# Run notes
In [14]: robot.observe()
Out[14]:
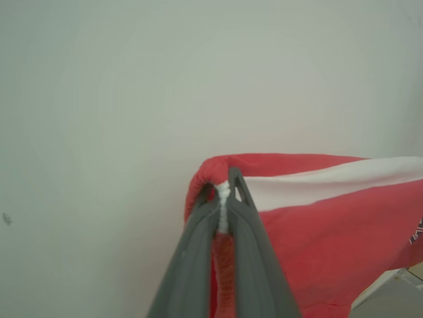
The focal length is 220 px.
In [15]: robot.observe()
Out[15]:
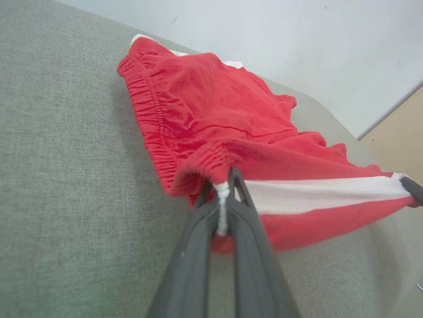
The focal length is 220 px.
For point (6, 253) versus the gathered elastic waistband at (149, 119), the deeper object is the gathered elastic waistband at (149, 119).
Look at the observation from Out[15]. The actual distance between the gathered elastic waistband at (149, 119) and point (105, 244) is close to 0.091 m.
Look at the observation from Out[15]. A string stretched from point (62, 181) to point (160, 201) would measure 0.060 m.
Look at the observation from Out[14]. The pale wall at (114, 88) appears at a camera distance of 0.155 m.
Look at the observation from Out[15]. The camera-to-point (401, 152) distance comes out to 0.971 m.
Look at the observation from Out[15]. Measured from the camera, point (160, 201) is 0.150 m away.
